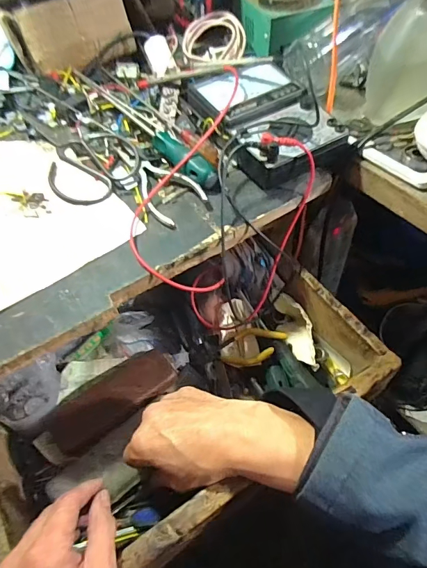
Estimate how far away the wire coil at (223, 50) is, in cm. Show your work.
Opposite edges: (182, 38), (246, 38)
Actual size parallel to the image plane: about 8.7 cm
Apparent size = 246 - 182 = 64 px
Focal length: about 400 px
Distance from the camera = focal length * actual size / apparent size = 400 * 8.7 / 64 = 54.4 cm
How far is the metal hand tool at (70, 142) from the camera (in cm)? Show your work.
Opposite edges: (21, 112), (113, 189)
Actual size parallel to the image plane: about 14.5 cm
Apparent size = sqrt((113 - 21)^2 + (189 - 112)^2) = 120 px
Distance from the camera = focal length * actual size / apparent size = 400 * 14.5 / 120 = 48.3 cm
